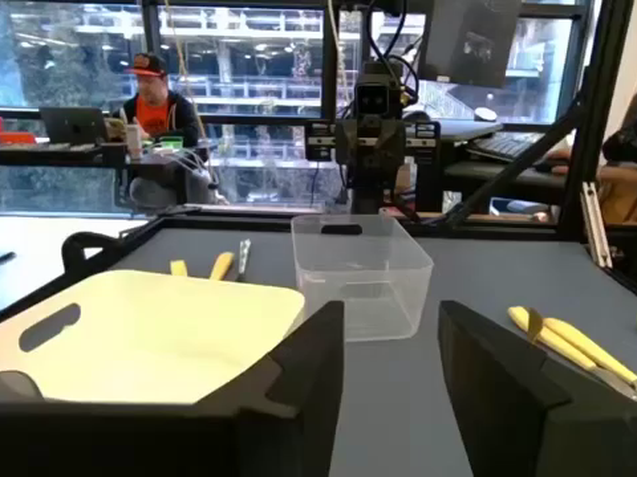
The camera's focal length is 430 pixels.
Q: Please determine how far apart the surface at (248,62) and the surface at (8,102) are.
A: 1.87 m
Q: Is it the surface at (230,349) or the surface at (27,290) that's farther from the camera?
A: the surface at (27,290)
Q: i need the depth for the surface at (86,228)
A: 3.41 m
